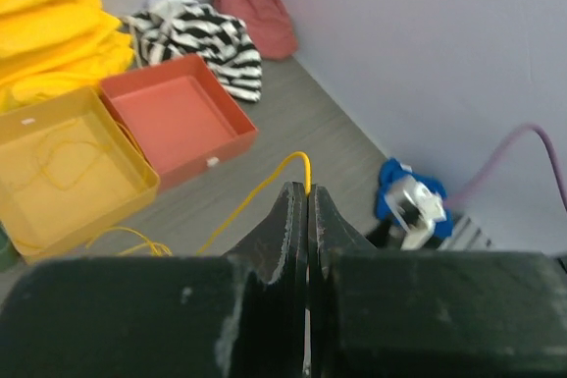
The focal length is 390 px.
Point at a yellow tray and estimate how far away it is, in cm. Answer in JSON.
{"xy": [75, 177], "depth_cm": 56.2}
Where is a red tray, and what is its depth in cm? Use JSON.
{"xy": [188, 127], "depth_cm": 68.4}
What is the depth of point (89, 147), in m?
0.595
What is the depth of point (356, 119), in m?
0.866
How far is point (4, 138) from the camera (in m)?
0.542
